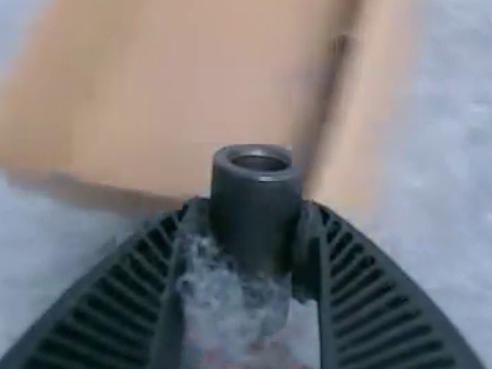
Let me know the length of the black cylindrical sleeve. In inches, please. 1.0 inches
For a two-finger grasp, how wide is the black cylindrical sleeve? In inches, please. 0.7 inches
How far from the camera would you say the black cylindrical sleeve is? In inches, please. 4.3 inches
